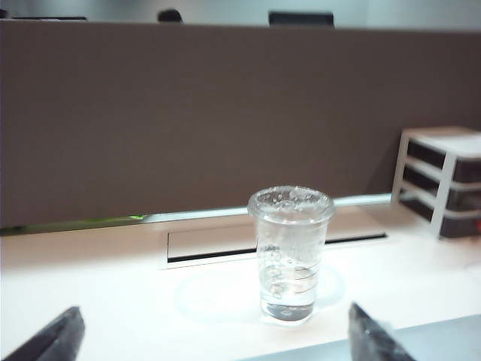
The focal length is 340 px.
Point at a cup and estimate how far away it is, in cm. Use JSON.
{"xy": [291, 214], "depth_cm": 35.9}
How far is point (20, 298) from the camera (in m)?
0.45
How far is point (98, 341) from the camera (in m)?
0.38
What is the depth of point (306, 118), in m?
0.61
